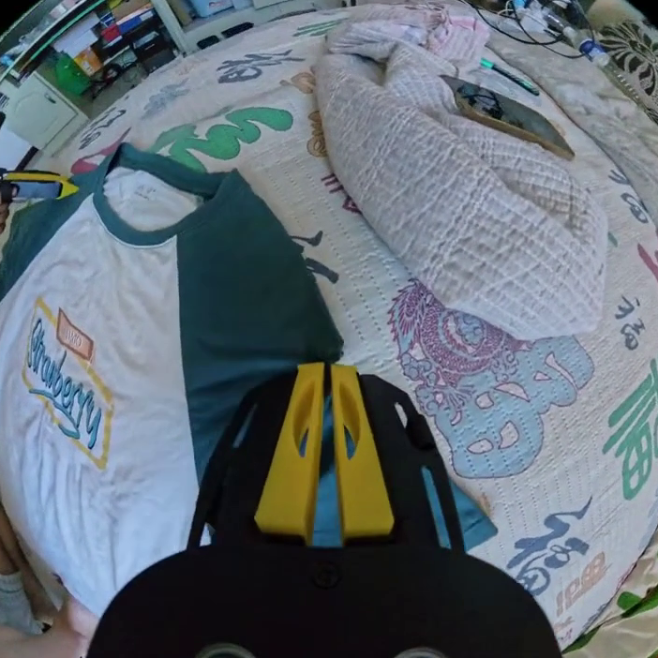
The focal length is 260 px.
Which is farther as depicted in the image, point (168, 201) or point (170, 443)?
point (168, 201)

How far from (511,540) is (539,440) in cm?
8.3

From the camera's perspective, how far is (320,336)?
0.539 ft

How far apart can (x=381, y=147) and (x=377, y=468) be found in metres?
0.175

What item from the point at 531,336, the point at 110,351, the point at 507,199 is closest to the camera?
the point at 507,199

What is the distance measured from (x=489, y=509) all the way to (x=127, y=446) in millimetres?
279

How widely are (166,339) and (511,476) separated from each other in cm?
26.6

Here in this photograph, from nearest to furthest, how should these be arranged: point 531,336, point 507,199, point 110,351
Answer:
point 507,199, point 531,336, point 110,351

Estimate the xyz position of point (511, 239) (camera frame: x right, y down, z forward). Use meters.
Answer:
(0.097, -0.052, 0.121)

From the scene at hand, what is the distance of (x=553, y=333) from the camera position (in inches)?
5.35

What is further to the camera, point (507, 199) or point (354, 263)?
point (354, 263)

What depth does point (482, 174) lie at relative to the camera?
0.395 ft

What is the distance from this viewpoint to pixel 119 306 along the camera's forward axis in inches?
7.02

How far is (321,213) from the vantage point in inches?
7.09

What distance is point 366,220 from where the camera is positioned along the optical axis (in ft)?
0.580

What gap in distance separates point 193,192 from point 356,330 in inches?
6.74

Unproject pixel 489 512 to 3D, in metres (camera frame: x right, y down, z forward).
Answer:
(0.116, 0.125, 0.135)

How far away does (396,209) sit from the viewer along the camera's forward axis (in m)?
0.150

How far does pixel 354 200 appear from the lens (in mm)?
166

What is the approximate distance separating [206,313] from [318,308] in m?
0.076

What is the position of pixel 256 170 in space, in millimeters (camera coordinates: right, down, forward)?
(-57, -129, 191)

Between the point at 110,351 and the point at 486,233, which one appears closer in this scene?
the point at 486,233

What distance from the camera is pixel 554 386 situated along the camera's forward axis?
14.9cm
